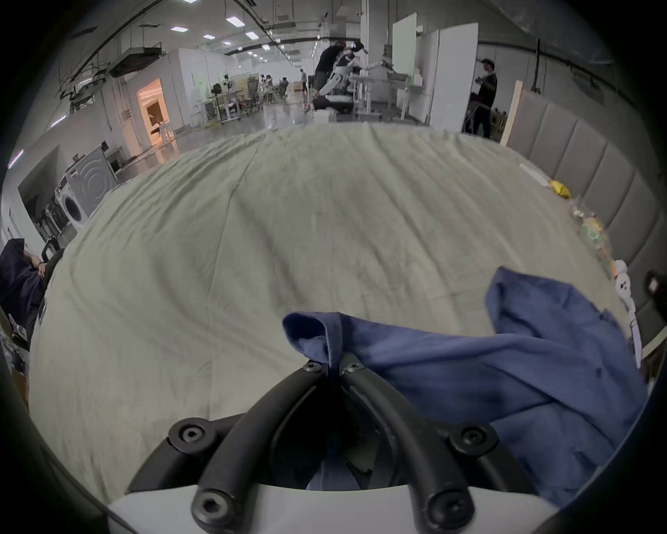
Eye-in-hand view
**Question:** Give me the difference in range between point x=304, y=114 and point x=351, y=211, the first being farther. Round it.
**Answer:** 275 cm.

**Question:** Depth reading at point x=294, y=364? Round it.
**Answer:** 12 cm.

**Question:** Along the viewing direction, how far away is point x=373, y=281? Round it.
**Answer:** 16 cm.

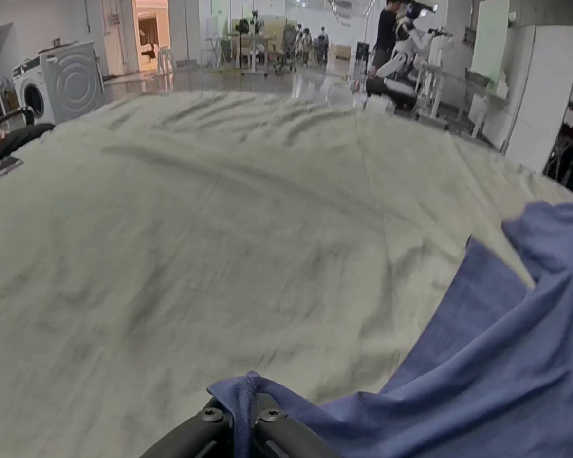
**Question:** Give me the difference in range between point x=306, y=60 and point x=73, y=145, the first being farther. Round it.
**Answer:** 531 cm.

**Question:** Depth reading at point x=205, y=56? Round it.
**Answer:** 565 cm.

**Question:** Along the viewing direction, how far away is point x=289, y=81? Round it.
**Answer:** 431 cm.

